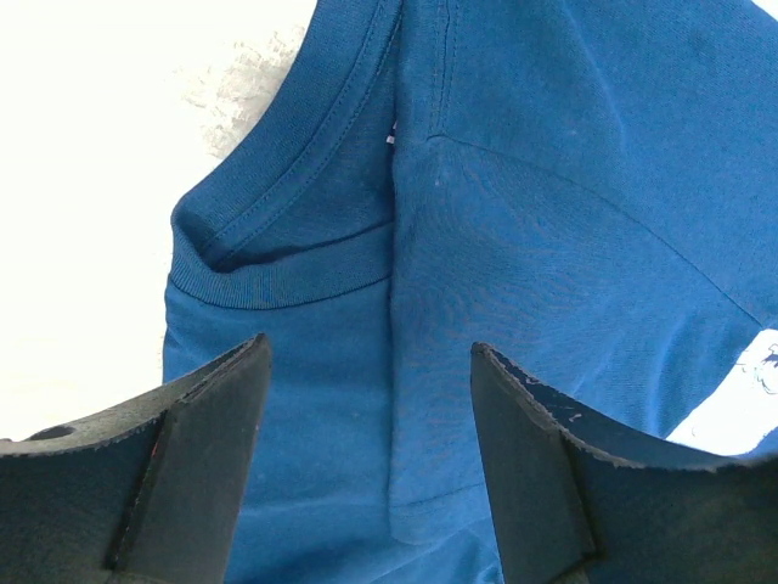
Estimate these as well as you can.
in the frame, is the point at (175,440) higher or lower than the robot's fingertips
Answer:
In the frame, the point at (175,440) appears lower than the robot's fingertips.
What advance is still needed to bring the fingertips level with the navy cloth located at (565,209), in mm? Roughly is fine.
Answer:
The navy cloth located at (565,209) is 74mm ahead.
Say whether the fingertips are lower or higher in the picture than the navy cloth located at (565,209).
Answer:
In the picture, the fingertips appear lower than the navy cloth located at (565,209).
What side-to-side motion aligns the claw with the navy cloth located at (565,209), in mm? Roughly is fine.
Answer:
Something like 80mm right.
